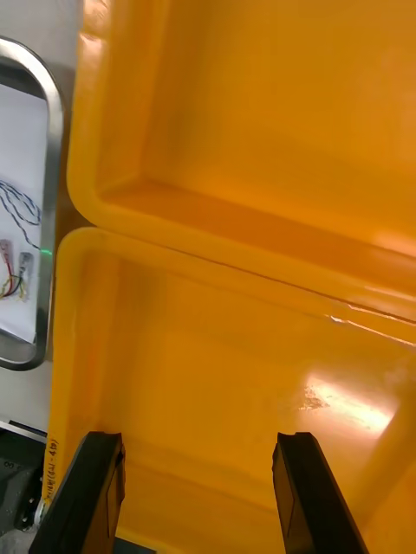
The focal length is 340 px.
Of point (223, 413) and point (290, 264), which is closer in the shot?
point (290, 264)

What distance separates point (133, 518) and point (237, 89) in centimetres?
39.5

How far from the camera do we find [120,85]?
18.1cm

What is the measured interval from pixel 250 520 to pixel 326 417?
154 millimetres

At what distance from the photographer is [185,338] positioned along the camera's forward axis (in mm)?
297

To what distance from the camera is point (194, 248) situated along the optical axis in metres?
0.193

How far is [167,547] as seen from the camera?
1.079 ft

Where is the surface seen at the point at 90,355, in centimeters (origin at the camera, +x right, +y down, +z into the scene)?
(-9.1, 6.5, 28.2)

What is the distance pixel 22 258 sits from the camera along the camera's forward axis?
28.9 centimetres

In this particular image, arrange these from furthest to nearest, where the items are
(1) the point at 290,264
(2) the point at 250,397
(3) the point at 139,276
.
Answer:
(2) the point at 250,397 > (3) the point at 139,276 > (1) the point at 290,264

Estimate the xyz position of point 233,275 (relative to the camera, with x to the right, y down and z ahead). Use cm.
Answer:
(1.9, -0.1, 19.5)

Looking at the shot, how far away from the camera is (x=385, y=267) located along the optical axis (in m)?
0.207

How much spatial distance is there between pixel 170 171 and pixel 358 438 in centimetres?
28.5

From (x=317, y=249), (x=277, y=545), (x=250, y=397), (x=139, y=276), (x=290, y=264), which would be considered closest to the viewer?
(x=290, y=264)

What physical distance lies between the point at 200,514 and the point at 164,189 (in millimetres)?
331

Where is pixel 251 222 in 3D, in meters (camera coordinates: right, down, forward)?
(0.033, -0.035, 0.221)

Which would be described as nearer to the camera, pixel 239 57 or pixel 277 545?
pixel 239 57

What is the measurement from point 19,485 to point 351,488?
0.525m

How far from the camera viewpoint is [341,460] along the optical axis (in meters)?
0.323

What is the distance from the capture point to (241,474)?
0.354 meters

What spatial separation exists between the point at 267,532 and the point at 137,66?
0.431 m

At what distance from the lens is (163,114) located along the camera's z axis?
22.7 cm
